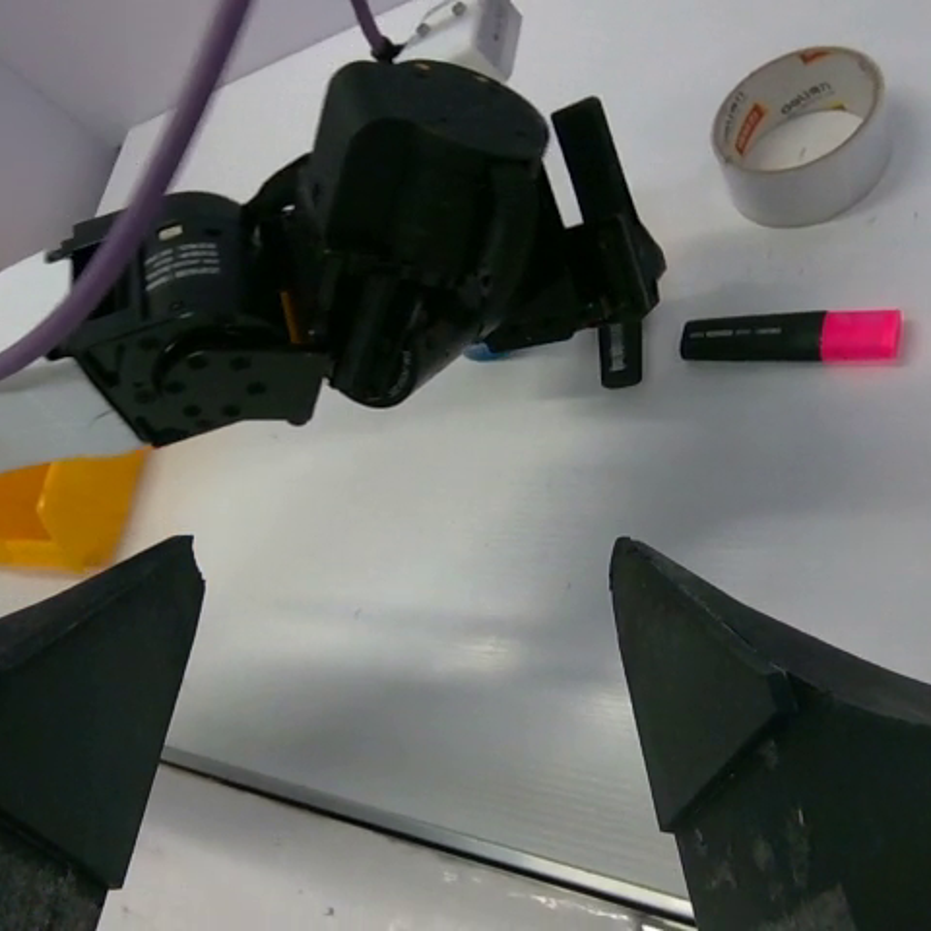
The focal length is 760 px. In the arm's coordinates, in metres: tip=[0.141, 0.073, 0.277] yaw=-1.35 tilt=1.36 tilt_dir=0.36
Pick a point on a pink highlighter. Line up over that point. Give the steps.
Pink highlighter: at (831, 338)
Where the gripper would land: (742, 712)
Error right in the picture ≈ 0.074 m
Error up in the picture ≈ 0.171 m
Picture right, in the arm's axes = (cos(yaw), sin(yaw)) = (cos(-1.35), sin(-1.35)) = (0.219, -0.976)
Picture up, in the arm's axes = (-sin(yaw), cos(yaw)) = (0.976, 0.219)
Move = error right · picture right + error up · picture up = 0.074 · (0.219, -0.976) + 0.171 · (0.976, 0.219) = (0.183, -0.035) m
New position = tip + move = (0.141, 0.073) + (0.183, -0.035) = (0.324, 0.038) m
Distance to move = √(0.183² + (-0.035)²) = 0.186 m
Lined up to begin with (within 0.02 m)? 0.186 ≥ 0.02, so no
